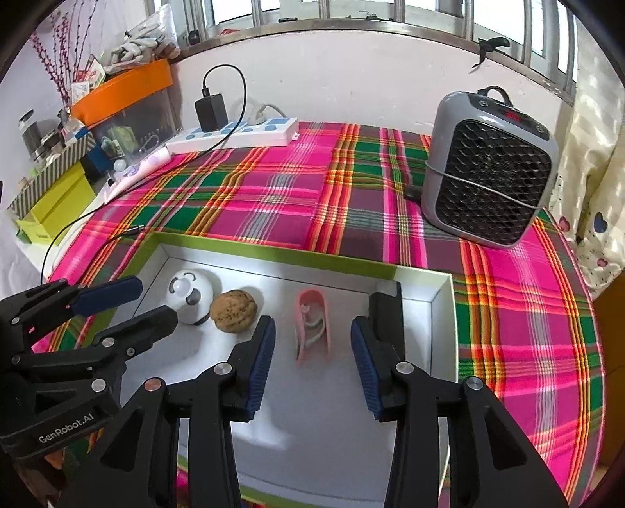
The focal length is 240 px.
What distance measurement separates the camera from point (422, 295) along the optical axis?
0.156 metres

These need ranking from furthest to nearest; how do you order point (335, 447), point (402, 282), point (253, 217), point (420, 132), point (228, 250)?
1. point (420, 132)
2. point (253, 217)
3. point (228, 250)
4. point (402, 282)
5. point (335, 447)

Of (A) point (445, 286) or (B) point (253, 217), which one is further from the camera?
(B) point (253, 217)

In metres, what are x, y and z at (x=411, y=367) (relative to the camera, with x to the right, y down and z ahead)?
(0.036, 0.038, 0.076)

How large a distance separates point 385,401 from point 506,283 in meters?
0.183

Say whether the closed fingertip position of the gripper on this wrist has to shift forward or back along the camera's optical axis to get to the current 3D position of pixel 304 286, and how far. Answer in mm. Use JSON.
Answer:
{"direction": "forward", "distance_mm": 47}

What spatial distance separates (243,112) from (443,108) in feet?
1.010

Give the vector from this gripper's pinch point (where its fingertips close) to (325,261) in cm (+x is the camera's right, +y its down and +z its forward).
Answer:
(0.9, -3.7, 2.6)

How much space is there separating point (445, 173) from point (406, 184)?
10.2 cm

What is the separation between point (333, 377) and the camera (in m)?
0.135

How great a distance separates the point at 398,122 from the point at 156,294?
49.4cm

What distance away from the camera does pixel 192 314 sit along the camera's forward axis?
154 millimetres

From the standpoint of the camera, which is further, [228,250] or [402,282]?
[228,250]

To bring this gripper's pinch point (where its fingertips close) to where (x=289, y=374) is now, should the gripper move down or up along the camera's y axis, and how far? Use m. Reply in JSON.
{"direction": "down", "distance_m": 0.034}

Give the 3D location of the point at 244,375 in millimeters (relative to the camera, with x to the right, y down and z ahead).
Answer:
(-23, 40, 75)

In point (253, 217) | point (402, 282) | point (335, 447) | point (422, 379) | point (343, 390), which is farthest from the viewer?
point (253, 217)

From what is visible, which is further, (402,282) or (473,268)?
(473,268)

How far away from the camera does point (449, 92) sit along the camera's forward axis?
31.8 cm

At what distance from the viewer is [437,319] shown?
5.55 inches

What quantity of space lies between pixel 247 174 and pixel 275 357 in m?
0.227

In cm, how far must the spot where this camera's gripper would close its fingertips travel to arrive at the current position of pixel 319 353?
2.7

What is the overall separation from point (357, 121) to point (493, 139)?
369 millimetres

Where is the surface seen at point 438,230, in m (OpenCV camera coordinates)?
(0.122, -0.030, 0.206)

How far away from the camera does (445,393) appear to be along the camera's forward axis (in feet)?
0.214

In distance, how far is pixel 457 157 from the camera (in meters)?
0.146

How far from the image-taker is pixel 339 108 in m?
0.414

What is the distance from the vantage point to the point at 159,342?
0.498 feet
